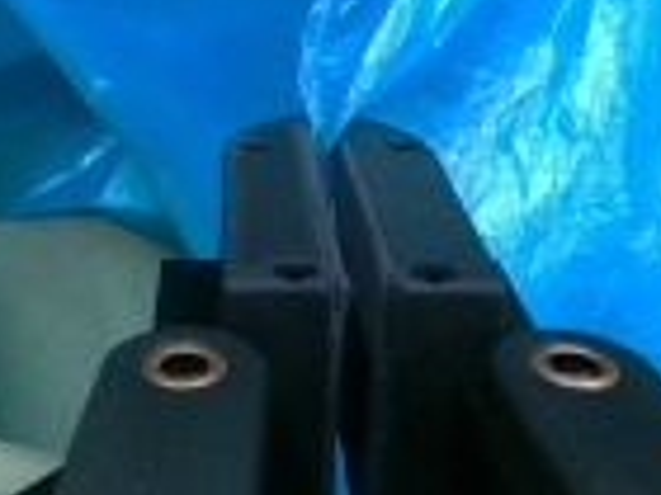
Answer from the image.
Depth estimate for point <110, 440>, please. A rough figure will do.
6 centimetres.
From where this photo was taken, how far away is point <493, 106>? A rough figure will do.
13 centimetres.
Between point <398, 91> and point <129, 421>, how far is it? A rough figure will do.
7 centimetres.
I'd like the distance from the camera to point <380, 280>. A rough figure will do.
8 centimetres.
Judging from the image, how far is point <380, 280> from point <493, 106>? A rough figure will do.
5 centimetres.
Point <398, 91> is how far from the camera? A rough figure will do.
13 centimetres.
